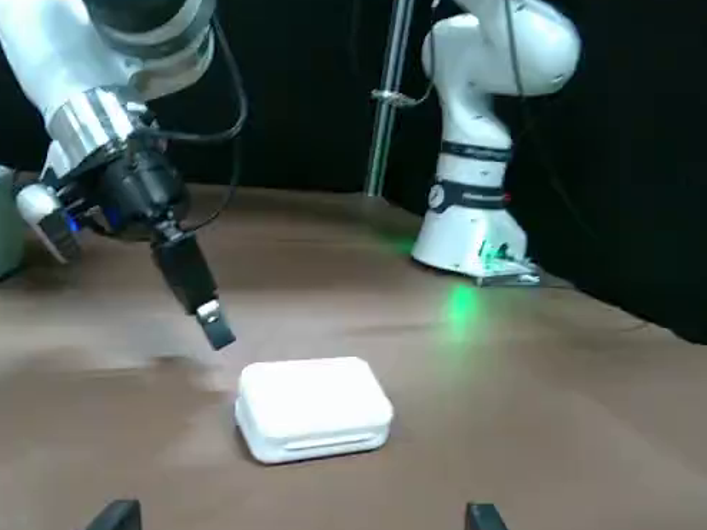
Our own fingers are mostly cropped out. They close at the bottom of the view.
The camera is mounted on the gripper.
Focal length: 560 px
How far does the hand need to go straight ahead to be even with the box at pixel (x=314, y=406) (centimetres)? 25.0 cm
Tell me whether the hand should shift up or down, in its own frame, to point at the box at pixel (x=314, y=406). down
